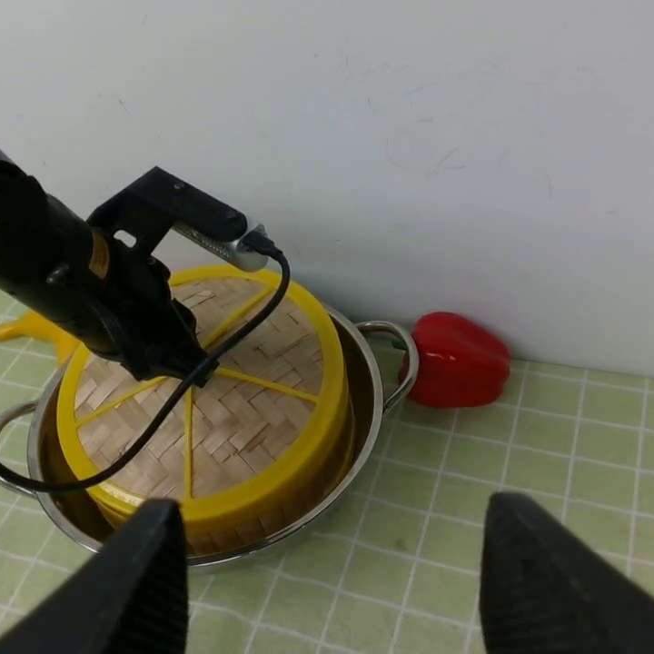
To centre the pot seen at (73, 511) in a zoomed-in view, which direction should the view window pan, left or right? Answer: left
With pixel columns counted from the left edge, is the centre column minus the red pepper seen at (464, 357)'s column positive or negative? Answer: negative
